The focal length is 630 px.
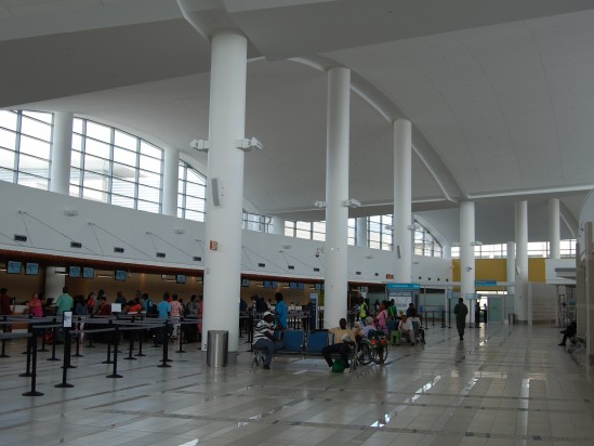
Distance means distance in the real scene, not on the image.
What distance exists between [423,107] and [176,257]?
1214cm

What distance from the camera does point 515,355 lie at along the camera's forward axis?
17.5 meters

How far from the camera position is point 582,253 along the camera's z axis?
755 inches

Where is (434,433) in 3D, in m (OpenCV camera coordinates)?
(1.51, 2.31, 6.99)

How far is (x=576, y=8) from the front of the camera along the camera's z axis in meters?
13.5

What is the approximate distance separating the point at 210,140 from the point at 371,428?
28.3ft

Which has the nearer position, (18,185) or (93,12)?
(93,12)

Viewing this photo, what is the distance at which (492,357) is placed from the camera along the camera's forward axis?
16.7 metres

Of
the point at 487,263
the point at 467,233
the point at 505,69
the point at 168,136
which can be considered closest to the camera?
the point at 505,69

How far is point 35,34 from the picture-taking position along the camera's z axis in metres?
13.9

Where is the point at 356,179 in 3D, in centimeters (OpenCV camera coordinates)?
(343, -253, 3659)

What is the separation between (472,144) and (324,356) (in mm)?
20264

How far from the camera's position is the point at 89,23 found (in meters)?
13.6

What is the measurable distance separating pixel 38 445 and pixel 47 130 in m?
22.2

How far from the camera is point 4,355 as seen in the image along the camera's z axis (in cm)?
1439

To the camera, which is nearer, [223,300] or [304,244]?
[223,300]

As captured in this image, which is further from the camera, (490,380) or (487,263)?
(487,263)

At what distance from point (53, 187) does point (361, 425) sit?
842 inches

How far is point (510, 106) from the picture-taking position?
2647 cm

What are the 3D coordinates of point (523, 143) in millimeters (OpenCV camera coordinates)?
(10670, -3753, 30134)

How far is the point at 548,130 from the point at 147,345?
20.2 m

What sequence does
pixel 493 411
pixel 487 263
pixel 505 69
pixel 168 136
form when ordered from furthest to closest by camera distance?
pixel 487 263 → pixel 168 136 → pixel 505 69 → pixel 493 411

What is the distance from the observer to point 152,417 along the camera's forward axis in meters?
7.55
